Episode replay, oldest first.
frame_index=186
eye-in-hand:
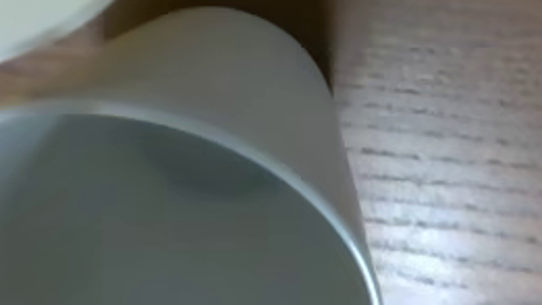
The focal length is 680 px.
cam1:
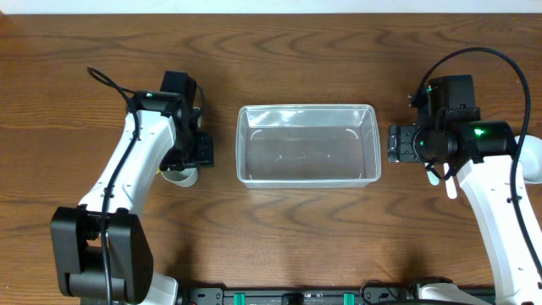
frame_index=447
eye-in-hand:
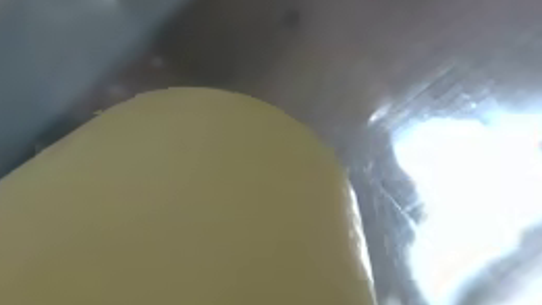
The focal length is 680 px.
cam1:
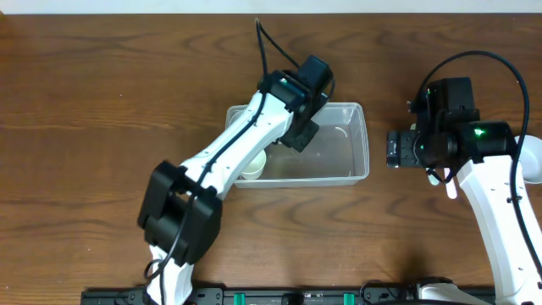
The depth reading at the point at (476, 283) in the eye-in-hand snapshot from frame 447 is 19.4 cm.
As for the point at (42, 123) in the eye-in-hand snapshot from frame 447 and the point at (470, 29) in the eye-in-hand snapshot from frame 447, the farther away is the point at (42, 123) in the eye-in-hand snapshot from frame 447.
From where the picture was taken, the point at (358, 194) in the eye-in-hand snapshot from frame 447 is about 19.2 cm away.
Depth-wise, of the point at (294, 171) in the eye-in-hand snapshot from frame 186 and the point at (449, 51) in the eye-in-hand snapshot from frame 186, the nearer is the point at (294, 171) in the eye-in-hand snapshot from frame 186.
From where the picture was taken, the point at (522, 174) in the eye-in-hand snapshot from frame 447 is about 18.1 cm away.
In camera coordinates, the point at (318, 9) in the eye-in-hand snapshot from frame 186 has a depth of 16.3 cm.
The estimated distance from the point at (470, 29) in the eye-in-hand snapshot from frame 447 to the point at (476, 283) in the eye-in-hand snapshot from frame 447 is 7.5 cm.
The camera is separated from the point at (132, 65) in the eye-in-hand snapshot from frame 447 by 19.2 cm.
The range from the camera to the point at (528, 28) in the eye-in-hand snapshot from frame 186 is 15.9 cm.
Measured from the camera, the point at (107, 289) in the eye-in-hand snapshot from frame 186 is 15.1 cm away.
